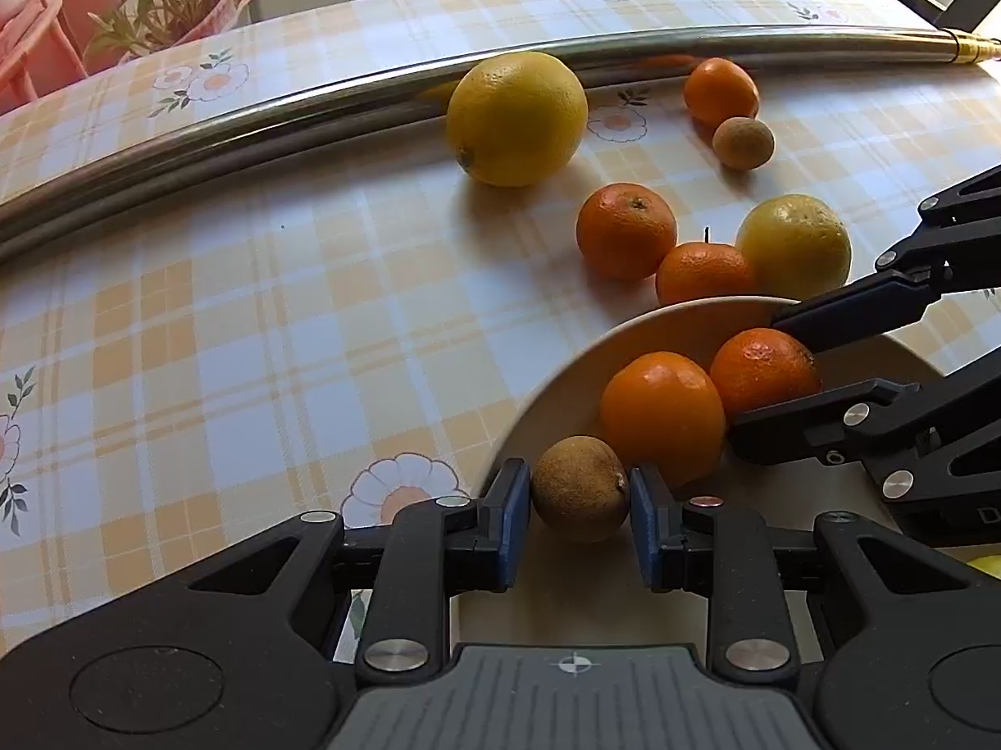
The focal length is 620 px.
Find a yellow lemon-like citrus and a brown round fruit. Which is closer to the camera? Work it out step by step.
Yellow lemon-like citrus: pixel (516, 117), depth ~ 22.4 cm
Brown round fruit: pixel (580, 491), depth ~ 13.8 cm
Depths: 13.8 < 22.4
Closer to the camera: brown round fruit
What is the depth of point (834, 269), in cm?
21.2
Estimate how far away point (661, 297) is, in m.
0.21
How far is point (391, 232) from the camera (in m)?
0.24
